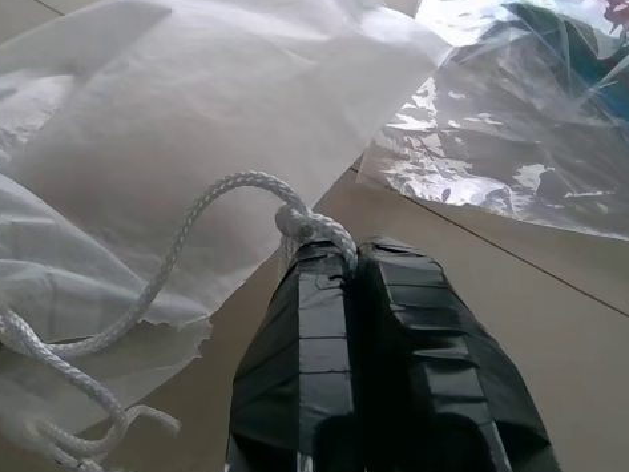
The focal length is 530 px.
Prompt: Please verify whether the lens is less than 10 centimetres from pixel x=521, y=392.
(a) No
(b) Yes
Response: (b) Yes

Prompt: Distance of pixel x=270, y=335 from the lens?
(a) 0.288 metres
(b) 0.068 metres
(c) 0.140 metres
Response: (b) 0.068 metres

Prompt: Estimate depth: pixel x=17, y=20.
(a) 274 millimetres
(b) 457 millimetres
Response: (a) 274 millimetres

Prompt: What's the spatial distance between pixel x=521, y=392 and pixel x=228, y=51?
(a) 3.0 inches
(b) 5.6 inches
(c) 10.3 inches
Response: (b) 5.6 inches

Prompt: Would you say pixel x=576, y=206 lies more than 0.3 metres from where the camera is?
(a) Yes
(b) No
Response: (b) No

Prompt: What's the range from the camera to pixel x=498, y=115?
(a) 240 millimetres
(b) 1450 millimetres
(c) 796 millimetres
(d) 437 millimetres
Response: (a) 240 millimetres

